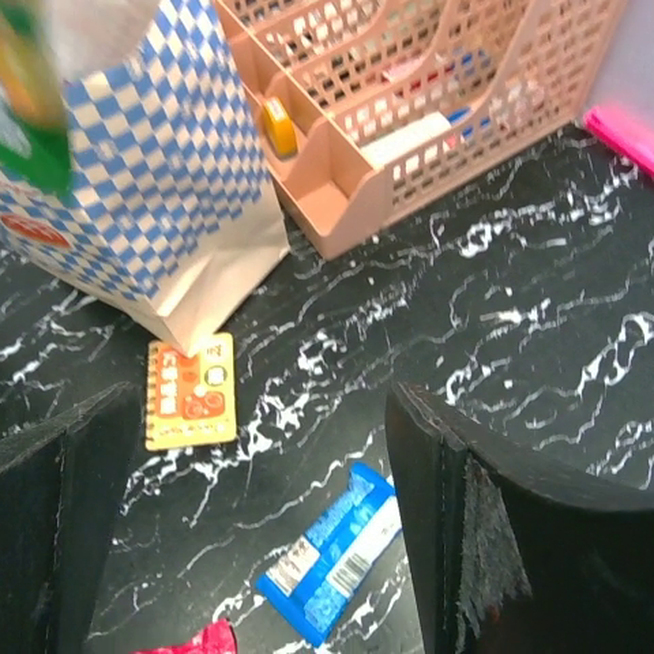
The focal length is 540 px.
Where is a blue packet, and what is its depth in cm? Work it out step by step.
Location: (311, 585)
Edges: (308, 529), (364, 575)
Size in the image = √((364 - 308)² + (575 - 529)²) = 72 px
True size ≈ 5.2 cm
Distance = focal length × true size / size in the image = 540 × 5.2 / 72 = 39.0 cm
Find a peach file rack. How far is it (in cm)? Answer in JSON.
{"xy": [499, 71], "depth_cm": 44.5}
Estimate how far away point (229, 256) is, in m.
0.48
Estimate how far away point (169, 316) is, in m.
0.44
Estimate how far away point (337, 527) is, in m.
0.40
